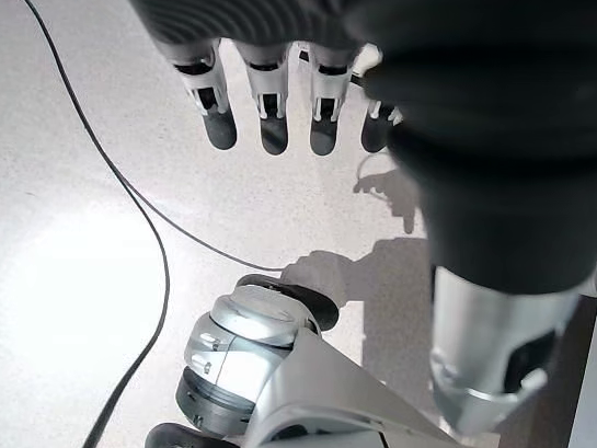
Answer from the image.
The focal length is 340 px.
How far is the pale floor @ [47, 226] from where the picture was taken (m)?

0.575 m

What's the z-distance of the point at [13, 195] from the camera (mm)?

577 mm

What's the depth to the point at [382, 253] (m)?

0.683 m

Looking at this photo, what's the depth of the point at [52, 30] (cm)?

62.7 cm

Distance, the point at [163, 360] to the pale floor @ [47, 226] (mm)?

305 mm

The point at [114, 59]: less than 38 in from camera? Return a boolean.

true

